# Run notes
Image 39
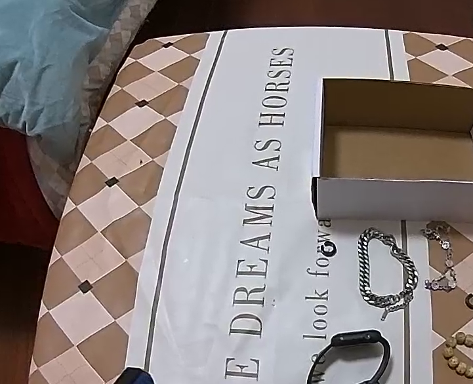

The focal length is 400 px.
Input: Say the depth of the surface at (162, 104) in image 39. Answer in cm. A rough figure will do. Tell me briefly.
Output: About 50 centimeters.
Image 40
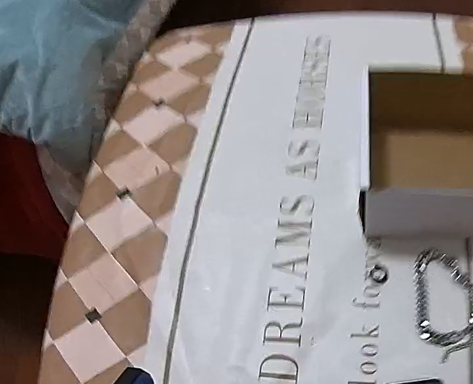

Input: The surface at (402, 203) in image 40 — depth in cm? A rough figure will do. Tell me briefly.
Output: 25 centimeters or so.
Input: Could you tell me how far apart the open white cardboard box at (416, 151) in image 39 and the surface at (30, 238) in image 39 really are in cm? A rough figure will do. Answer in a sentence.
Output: It comes to 67 centimeters.
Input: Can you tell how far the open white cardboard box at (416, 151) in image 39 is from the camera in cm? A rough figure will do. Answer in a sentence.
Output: It's about 39 centimeters away.
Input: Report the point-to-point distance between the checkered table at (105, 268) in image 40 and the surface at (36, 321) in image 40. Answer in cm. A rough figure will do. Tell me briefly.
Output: Approximately 70 centimeters.
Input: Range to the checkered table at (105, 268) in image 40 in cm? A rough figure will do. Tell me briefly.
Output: Maybe 35 centimeters.
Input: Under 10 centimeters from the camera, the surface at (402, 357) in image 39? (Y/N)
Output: N
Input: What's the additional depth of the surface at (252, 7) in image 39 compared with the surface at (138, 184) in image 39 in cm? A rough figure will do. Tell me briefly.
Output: 93 centimeters behind.
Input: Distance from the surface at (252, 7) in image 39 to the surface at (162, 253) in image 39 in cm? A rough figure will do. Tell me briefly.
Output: ~123 centimeters
